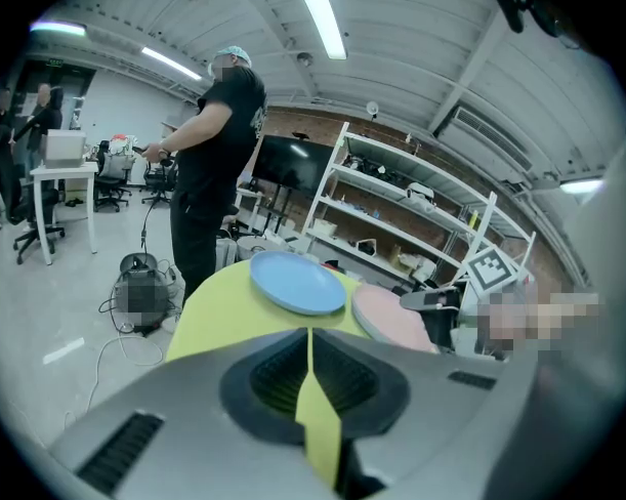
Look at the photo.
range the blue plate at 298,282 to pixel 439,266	2.491 m
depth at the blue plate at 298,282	0.398 m
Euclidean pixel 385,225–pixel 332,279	1.427 m
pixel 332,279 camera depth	0.441 m
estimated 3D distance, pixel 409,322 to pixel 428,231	2.199 m
